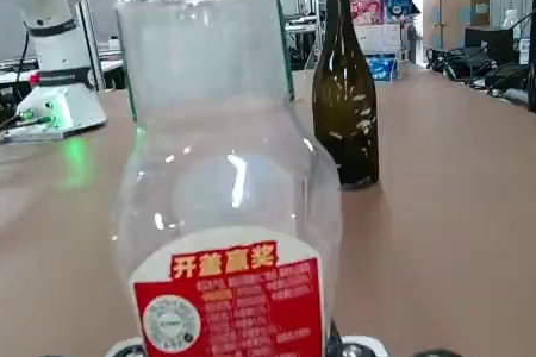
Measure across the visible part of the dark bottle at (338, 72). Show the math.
Physical size ≈ 7.0 cm
Edge pixels: (314, 74), (369, 71)
Size in the image = sqrt((369 - 314)^2 + (74 - 71)^2) = 55 px
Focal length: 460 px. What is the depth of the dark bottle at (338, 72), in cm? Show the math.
Depth = focal length * physical size / size in the image = 460 * 7.0 / 55 = 58.5 cm
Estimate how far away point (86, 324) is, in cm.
38.7
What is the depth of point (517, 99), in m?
0.994
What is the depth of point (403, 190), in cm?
59.4
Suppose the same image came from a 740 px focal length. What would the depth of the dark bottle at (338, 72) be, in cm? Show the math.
Depth = focal length * physical size / size in the image = 740 * 7.0 / 55 = 94.2 cm
